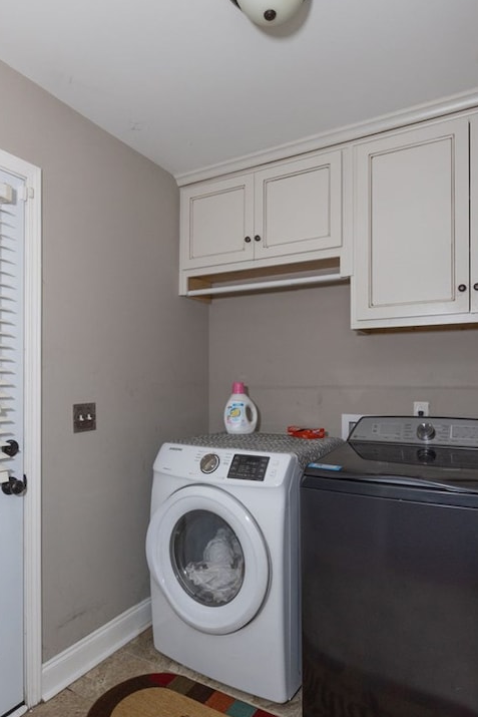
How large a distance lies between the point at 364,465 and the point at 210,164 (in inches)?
68.5

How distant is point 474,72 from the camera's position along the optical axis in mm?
1754

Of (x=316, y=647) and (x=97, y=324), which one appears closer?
(x=316, y=647)

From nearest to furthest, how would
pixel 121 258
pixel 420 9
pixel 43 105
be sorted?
1. pixel 420 9
2. pixel 43 105
3. pixel 121 258

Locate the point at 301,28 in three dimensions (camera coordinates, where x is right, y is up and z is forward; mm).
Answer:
(200, 1059, 1538)

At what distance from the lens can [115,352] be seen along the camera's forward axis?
2143 mm

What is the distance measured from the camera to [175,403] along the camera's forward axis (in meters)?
2.52

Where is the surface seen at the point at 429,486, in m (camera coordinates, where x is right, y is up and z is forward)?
(0.56, -0.38, 1.34)

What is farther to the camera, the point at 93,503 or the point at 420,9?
the point at 93,503

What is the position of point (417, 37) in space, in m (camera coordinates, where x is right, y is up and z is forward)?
(0.59, 1.06, 1.59)

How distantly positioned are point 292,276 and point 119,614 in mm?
1921

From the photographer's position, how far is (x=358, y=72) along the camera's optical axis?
1.76 m

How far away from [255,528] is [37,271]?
50.2 inches

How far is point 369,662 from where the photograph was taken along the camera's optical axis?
1417 millimetres

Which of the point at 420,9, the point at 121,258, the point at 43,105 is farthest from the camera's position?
the point at 121,258

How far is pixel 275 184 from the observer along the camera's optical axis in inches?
90.4

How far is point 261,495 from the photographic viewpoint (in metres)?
1.70

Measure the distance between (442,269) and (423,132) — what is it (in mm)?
580

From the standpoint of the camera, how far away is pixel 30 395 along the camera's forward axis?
1731 millimetres

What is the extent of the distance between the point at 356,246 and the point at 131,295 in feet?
3.52

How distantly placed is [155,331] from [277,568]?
131 centimetres

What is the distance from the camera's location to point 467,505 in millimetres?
1287

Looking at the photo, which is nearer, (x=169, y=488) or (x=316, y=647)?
(x=316, y=647)
